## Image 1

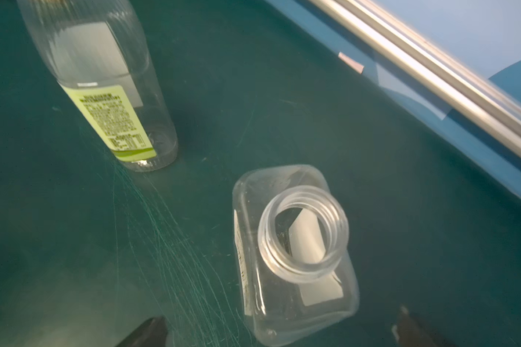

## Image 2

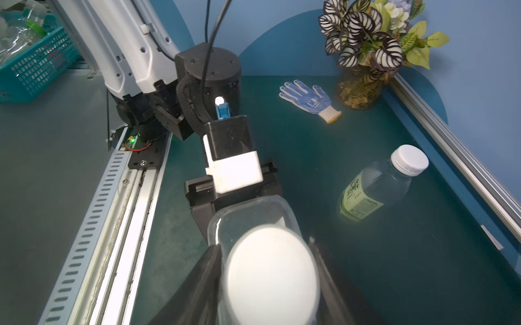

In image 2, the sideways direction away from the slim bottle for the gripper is left.
